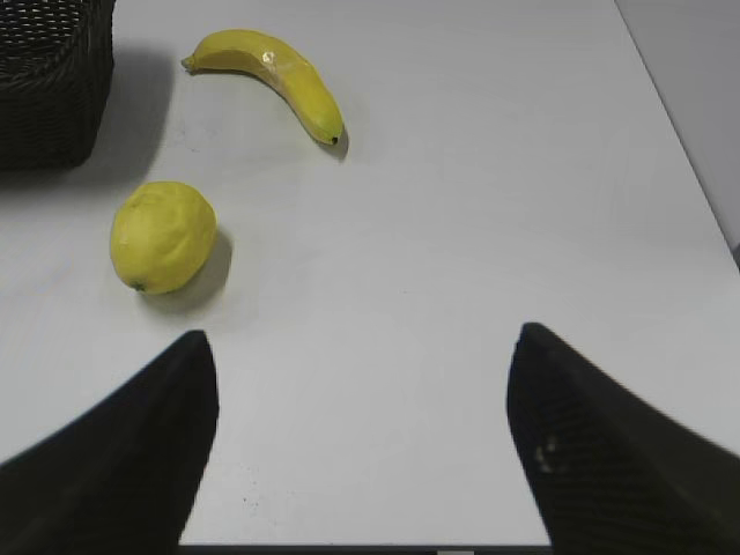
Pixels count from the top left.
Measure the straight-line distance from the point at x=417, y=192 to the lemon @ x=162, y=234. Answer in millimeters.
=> 194 millimeters.
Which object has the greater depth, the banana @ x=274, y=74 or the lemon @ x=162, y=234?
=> The banana.
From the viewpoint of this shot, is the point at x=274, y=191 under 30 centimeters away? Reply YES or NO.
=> NO.
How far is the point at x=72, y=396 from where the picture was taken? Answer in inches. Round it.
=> 14 inches.
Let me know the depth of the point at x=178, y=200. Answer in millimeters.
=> 378 millimeters.
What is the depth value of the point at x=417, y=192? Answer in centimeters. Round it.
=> 45 centimeters.
